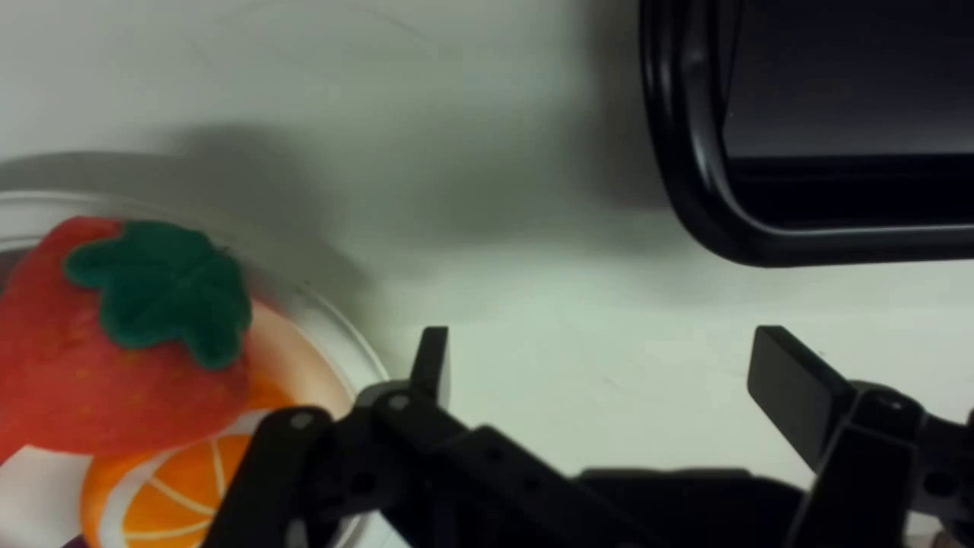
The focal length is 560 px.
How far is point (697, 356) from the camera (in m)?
0.207
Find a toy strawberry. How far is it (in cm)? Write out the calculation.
Position in the image: (126, 303)
Opposite edges: (125, 221), (125, 451)
Apparent size = 451 - 221 = 230 px
Physical size ≈ 5.1 cm
Depth = focal length × physical size / apparent size = 560 × 5.1 / 230 = 12.4 cm
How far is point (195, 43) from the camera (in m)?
0.145
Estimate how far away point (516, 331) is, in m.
0.195
